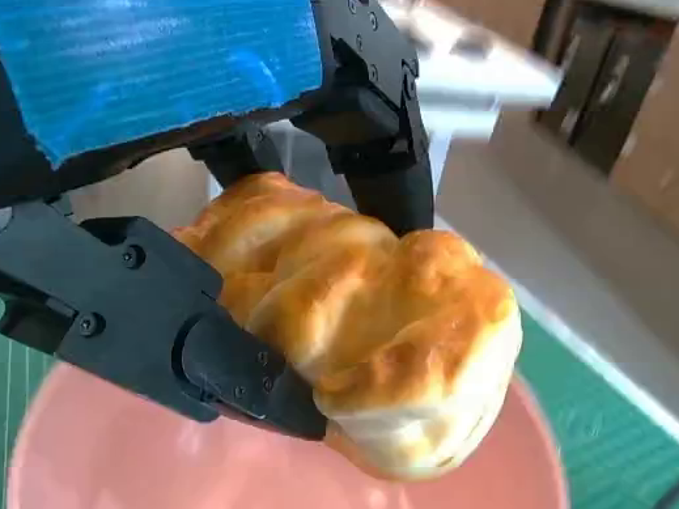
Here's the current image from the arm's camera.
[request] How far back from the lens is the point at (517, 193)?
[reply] 2.4 metres
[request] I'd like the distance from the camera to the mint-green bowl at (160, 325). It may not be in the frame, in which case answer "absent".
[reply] absent
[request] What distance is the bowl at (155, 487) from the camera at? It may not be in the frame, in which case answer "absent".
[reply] 0.2 metres
